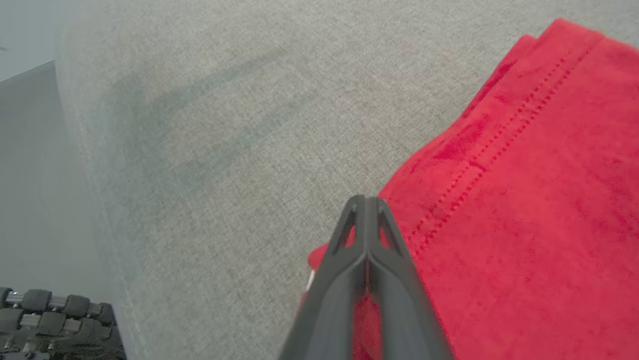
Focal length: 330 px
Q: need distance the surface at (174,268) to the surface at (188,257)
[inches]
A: About 0.3 in
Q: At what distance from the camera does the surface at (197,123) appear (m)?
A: About 0.187 m
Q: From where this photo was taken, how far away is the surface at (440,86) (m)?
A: About 0.167 m
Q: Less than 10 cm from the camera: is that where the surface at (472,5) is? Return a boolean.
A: False
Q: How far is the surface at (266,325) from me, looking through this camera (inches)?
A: About 4.8 in
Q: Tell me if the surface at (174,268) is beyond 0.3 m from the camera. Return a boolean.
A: False
